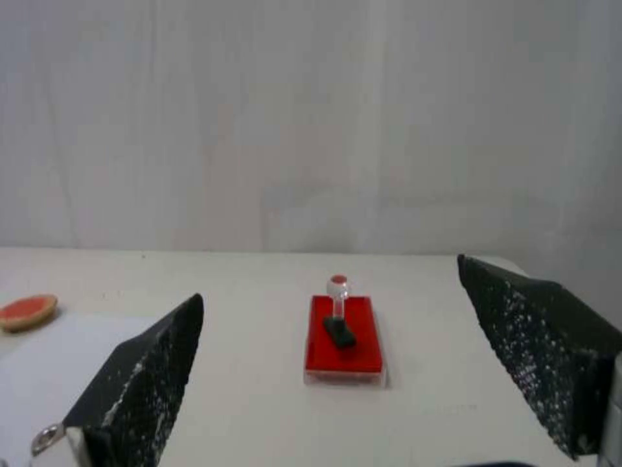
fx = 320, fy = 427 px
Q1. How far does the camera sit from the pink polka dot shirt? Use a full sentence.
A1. I don't see any pink polka dot shirt in this image.

Q2. Point to a stamp.
A2. [339, 312]

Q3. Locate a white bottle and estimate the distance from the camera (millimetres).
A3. I don't see the white bottle anywhere in the frame.

